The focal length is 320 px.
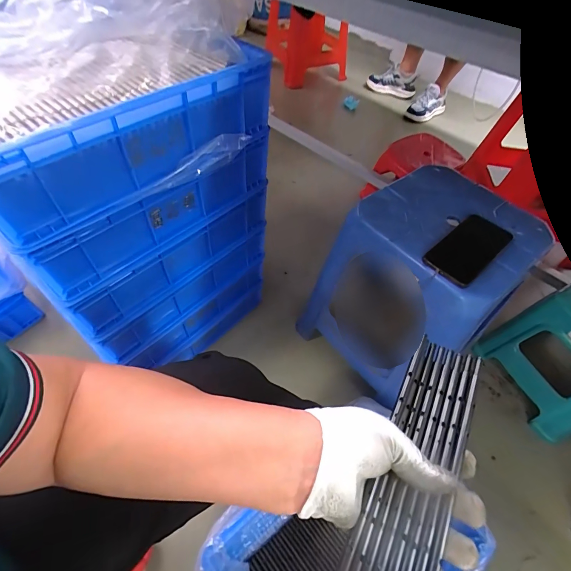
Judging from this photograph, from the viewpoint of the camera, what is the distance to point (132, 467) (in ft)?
0.737

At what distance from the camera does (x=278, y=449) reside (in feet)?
0.717

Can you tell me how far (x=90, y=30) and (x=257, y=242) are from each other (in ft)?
1.364

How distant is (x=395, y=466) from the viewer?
232 millimetres

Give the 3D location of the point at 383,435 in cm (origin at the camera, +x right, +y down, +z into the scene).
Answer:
(6.8, 10.4, 22.4)

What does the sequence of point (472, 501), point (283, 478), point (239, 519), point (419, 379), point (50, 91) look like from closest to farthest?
point (283, 478), point (472, 501), point (419, 379), point (50, 91), point (239, 519)

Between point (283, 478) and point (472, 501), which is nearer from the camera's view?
point (283, 478)

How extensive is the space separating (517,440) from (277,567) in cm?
60.5

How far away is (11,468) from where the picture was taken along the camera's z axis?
0.223m

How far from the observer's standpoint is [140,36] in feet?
1.385

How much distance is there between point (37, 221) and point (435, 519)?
46.8cm

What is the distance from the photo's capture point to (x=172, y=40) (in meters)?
0.467

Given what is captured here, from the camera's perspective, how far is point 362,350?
2.585ft

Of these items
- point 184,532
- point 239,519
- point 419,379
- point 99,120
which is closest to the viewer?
point 419,379

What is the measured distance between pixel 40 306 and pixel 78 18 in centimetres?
72.9

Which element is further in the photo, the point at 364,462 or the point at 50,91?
the point at 50,91

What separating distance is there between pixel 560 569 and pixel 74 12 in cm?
119.2

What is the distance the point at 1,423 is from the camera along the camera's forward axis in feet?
0.631

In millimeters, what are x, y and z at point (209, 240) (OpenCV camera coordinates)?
(-136, -81, 575)

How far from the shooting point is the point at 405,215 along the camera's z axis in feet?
1.806

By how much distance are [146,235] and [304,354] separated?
0.516 m

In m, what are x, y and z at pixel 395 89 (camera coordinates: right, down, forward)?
(0.533, -0.950, 1.555)

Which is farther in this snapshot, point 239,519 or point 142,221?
point 239,519
